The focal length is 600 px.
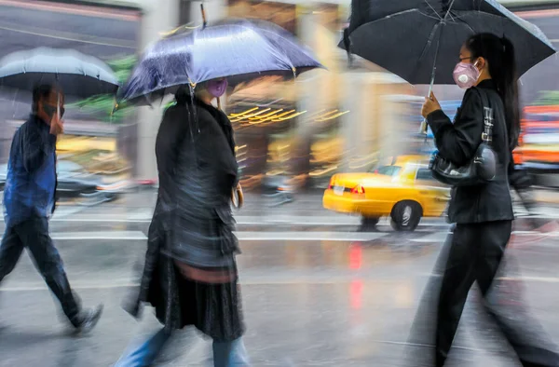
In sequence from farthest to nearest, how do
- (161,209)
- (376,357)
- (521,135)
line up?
1. (376,357)
2. (521,135)
3. (161,209)

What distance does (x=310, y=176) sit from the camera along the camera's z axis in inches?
802

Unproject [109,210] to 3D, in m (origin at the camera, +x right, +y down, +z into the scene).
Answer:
(-3.93, 0.61, 13.90)

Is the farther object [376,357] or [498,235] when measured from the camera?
[376,357]

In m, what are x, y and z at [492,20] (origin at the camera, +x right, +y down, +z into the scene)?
(1.14, -0.87, 3.21)

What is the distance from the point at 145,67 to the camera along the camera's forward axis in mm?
2750

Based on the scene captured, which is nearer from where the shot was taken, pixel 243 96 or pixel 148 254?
pixel 148 254

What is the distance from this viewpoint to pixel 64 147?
17.8 m

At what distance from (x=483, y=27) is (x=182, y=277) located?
6.85 feet

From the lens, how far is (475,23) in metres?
3.32

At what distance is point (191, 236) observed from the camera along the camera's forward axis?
2668 millimetres

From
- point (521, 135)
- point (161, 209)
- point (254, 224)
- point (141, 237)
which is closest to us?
point (161, 209)

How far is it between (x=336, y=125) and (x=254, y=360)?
57.9ft

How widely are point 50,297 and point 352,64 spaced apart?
346cm

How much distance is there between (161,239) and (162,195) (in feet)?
0.68

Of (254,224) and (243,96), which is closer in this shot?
(254,224)

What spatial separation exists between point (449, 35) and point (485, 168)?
40.8 inches

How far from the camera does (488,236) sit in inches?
117

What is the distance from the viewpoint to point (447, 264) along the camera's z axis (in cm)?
311

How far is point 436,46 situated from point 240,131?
16.6 meters

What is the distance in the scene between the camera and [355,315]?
497 cm

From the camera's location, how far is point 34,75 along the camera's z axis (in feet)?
14.1

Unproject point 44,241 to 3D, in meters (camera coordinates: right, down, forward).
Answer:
(-1.64, 0.40, 4.18)
